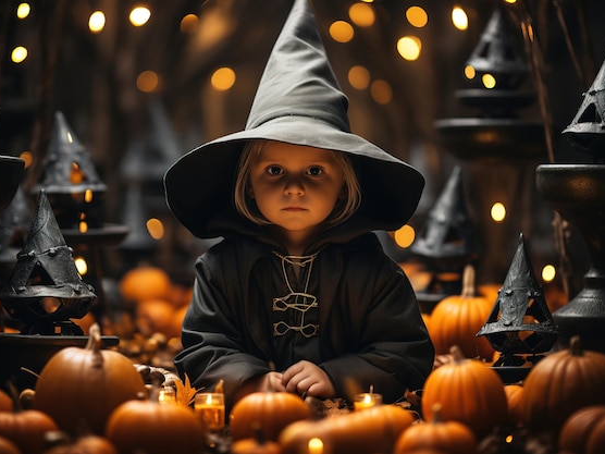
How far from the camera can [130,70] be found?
882 cm

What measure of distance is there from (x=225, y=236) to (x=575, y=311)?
1.25m

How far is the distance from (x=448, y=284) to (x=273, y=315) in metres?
1.53

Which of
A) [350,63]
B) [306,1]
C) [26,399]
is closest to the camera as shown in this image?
[26,399]

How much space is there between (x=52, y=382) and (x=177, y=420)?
1.65 feet

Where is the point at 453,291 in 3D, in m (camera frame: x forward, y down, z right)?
(5.69, 0.29, 0.67)

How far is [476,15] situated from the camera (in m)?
6.81

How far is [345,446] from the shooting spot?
331cm

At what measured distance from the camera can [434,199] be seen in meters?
8.67

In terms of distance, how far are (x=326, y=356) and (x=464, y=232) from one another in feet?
4.97

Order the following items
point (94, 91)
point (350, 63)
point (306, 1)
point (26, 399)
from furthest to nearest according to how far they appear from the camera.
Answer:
point (350, 63), point (94, 91), point (306, 1), point (26, 399)

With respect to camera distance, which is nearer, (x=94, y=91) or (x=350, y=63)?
(x=94, y=91)

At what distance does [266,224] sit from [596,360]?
1354 millimetres

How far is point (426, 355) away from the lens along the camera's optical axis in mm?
4352

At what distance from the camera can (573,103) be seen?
28.7 ft

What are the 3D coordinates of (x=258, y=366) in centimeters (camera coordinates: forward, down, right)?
(414, 45, -14)

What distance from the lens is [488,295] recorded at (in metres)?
5.95

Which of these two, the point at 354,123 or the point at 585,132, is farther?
the point at 354,123

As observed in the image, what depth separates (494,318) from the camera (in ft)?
14.3

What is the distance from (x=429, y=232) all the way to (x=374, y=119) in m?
6.16

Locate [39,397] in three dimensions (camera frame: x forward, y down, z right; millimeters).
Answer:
(3641, 490, -754)

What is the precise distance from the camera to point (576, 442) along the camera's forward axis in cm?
329

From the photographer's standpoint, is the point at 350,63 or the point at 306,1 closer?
the point at 306,1
